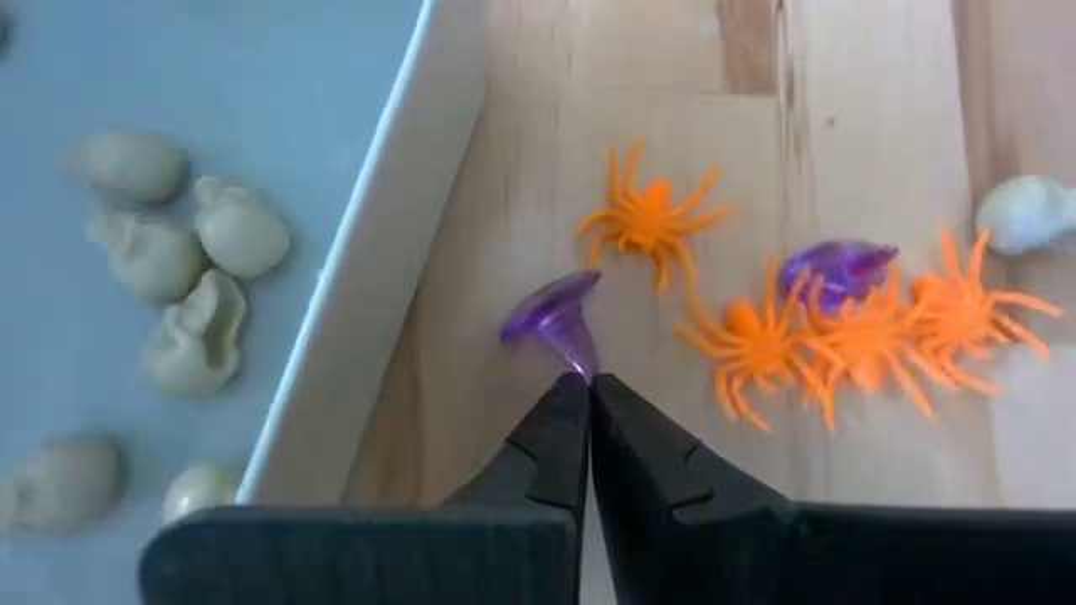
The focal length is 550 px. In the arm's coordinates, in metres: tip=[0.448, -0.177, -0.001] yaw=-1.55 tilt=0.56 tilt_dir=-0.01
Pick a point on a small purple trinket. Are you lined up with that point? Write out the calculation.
Small purple trinket: at (555, 315)
Going straight down, the gripper lands at: (589, 402)
Offset right in the image ≈ -0.008 m
Offset up in the image ≈ 0.017 m
Image right, in the arm's axes = (cos(yaw), sin(yaw)) = (cos(-1.55), sin(-1.55)) = (0.021, -1.000)
Image up, in the arm's axes = (-sin(yaw), cos(yaw)) = (1.000, 0.021)
Move = offset right · image right + offset up · image up = -0.008 · (0.021, -1.000) + 0.017 · (1.000, 0.021) = (0.017, 0.008) m
Target = tip + move = (0.448, -0.177) + (0.017, 0.008) = (0.465, -0.169) m
Length of the move = √(0.017² + 0.008²) = 0.019 m
Lined up (within 0.02 m)? 0.019 < 0.02, so yes
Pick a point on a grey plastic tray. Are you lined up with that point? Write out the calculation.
Grey plastic tray: at (362, 286)
Going straight down, the gripper lands at: (589, 402)
Offset right in the image ≈ -0.035 m
Offset up in the image ≈ 0.014 m
Image right, in the arm's axes = (cos(yaw), sin(yaw)) = (cos(-1.55), sin(-1.55)) = (0.021, -1.000)
Image up, in the arm's axes = (-sin(yaw), cos(yaw)) = (1.000, 0.021)
Move = offset right · image right + offset up · image up = -0.035 · (0.021, -1.000) + 0.014 · (1.000, 0.021) = (0.013, 0.035) m
Target = tip + move = (0.448, -0.177) + (0.013, 0.035) = (0.461, -0.142) m
Length of the move = √(0.013² + 0.035²) = 0.037 m
Lined up (within 0.02 m)? 0.037 ≥ 0.02, so no
